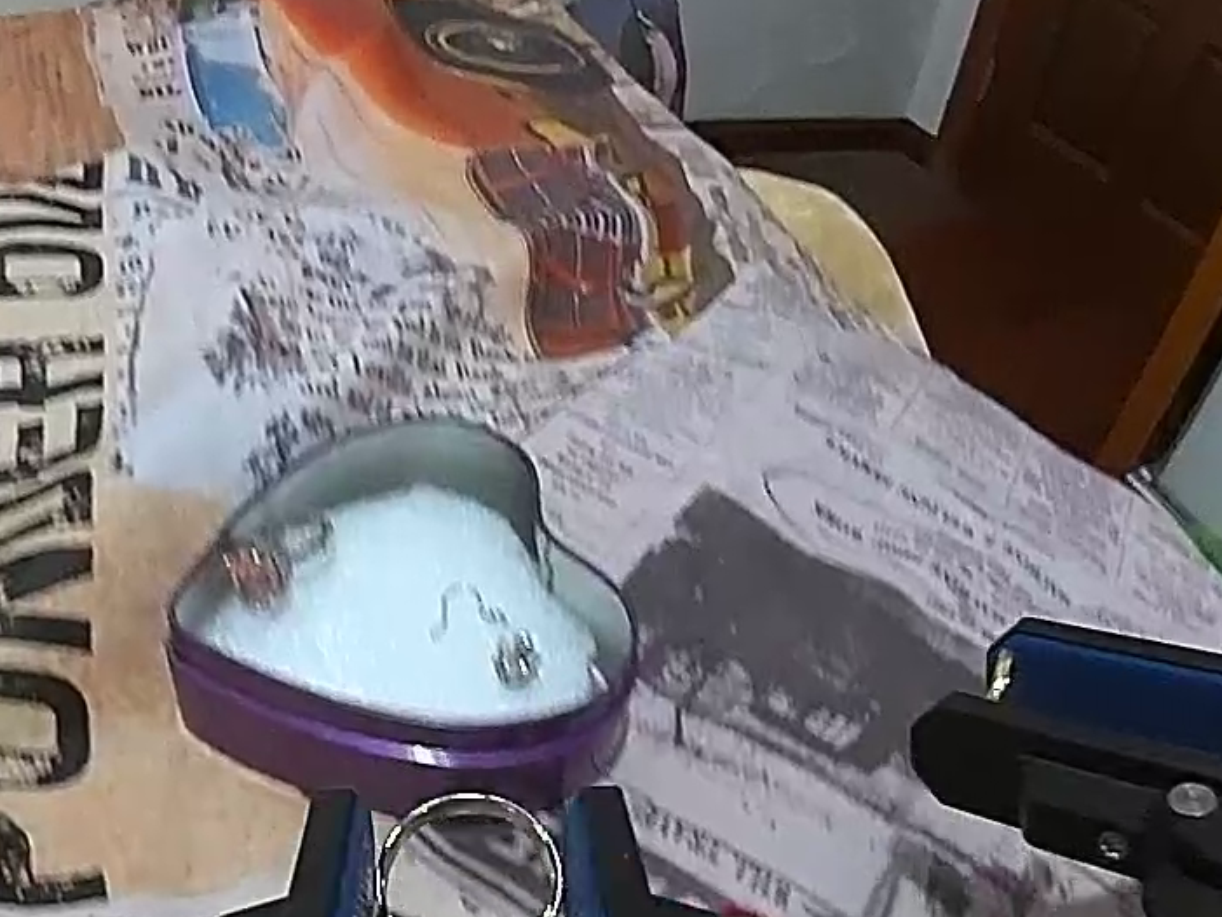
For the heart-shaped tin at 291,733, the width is 9.9 cm.
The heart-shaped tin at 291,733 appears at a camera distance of 21.5 cm.
